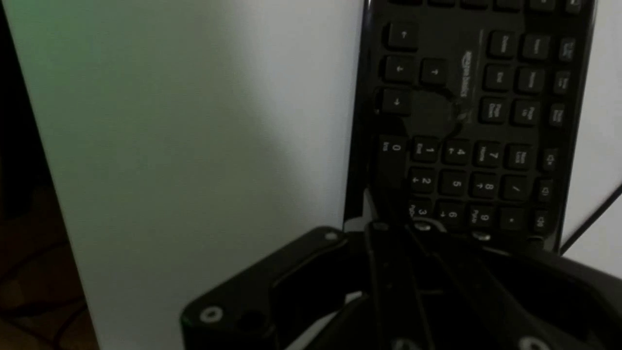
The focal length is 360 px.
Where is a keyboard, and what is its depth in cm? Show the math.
Location: (456, 184)
Edge pixels: (356, 94), (577, 125)
Apparent size = sqrt((577 - 356)^2 + (125 - 94)^2) = 223 px
Physical size: about 13.4 cm
Depth = focal length * physical size / apparent size = 360 * 13.4 / 223 = 21.6 cm
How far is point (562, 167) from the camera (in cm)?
21.8
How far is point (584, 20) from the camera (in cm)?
21.0
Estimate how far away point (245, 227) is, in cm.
23.0
